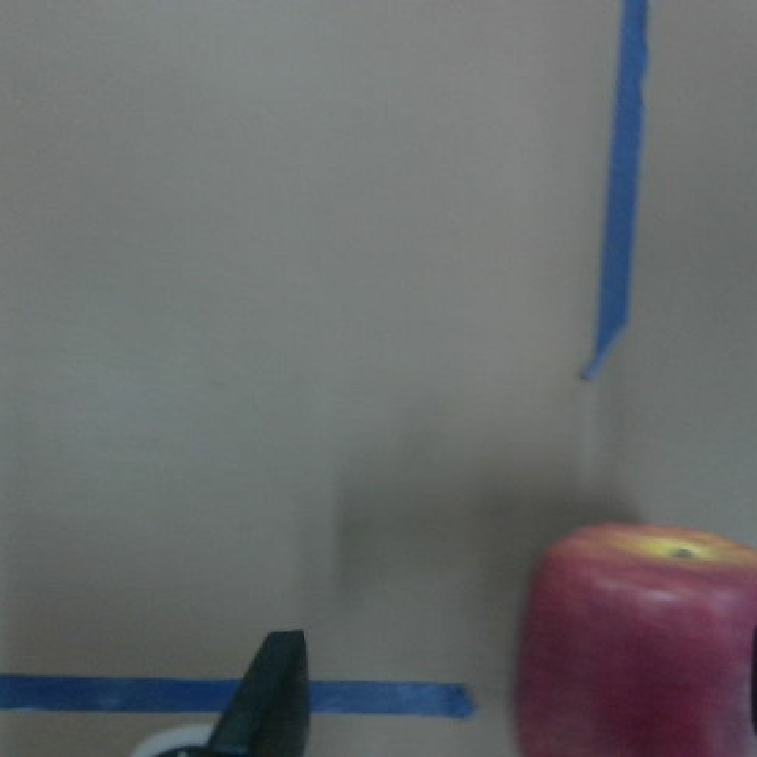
Which way and how far, horizontally and vertically, to line the fingers up with the apple @ <661, 644>? -> Move the gripper 3.1 cm to the right and 0.2 cm down.
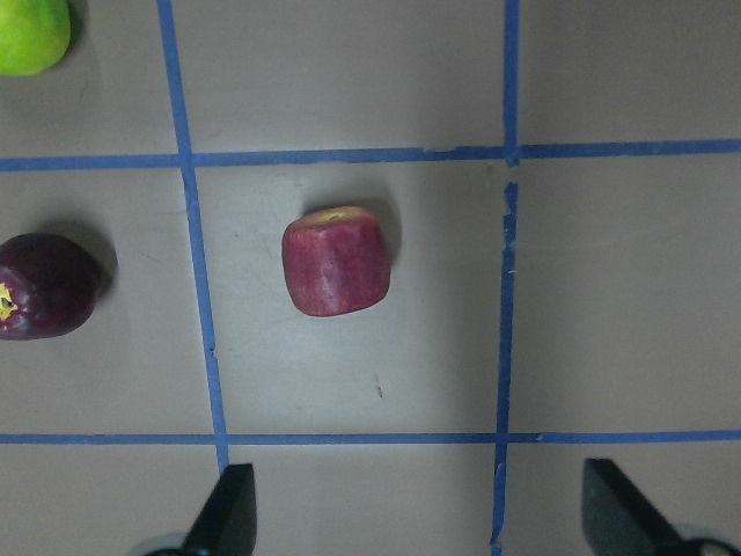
Which way and how far, horizontally and vertically, to line the fingers up with the maroon apple? -> Move the gripper 23.7 cm to the left and 3.0 cm up.
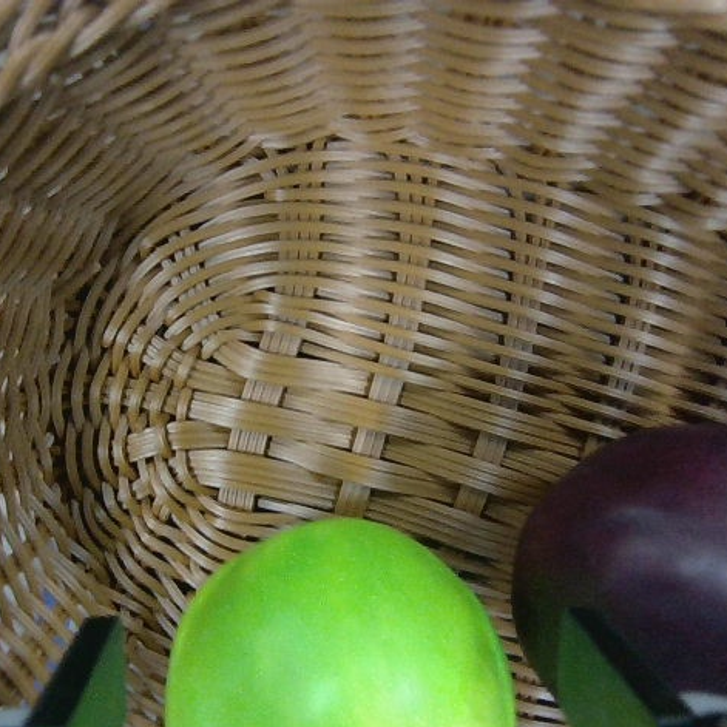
Which way and how far, horizontally and vertically, to line the fingers up with the purple apple @ <676, 570>? -> Move the gripper 6.9 cm to the right and 1.8 cm up.
